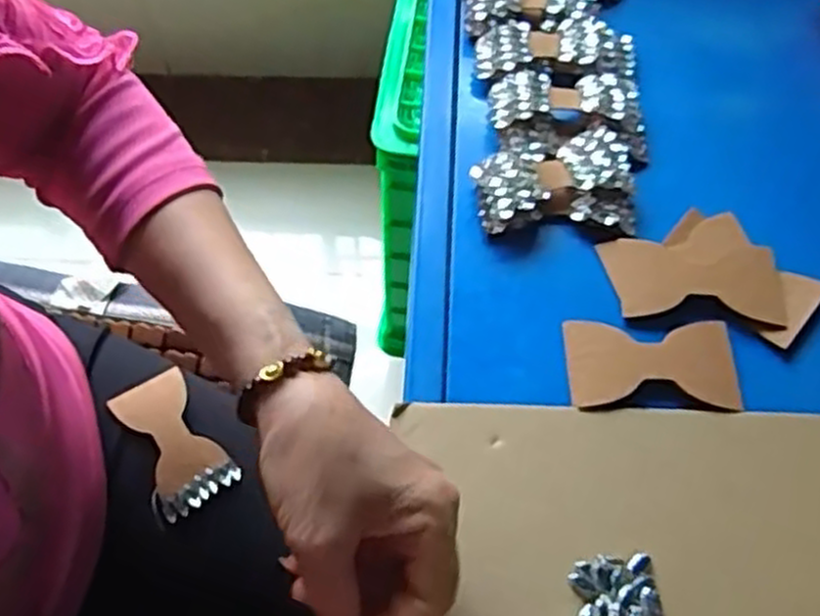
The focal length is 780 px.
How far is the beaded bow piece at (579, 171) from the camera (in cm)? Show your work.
Opposite edges: (472, 178), (631, 178)
Real size ≈ 9.3 cm
Size in pixels = 631 − 472 = 159 px
Depth = focal length × real size ÷ size in pixels = 780 × 9.3 ÷ 159 = 45.6 cm
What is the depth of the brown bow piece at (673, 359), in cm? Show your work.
Opposite edges: (566, 365), (735, 365)
Real size ≈ 8.6 cm
Size in pixels = 735 − 566 = 169 px
Depth = focal length × real size ÷ size in pixels = 780 × 8.6 ÷ 169 = 39.7 cm
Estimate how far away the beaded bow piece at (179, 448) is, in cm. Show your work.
Opposite edges: (136, 384), (201, 507)
Real size ≈ 8.3 cm
Size in pixels = √((201 − 136)² + (507 − 384)²) = 139 px
Depth = focal length × real size ÷ size in pixels = 780 × 8.3 ÷ 139 = 46.6 cm
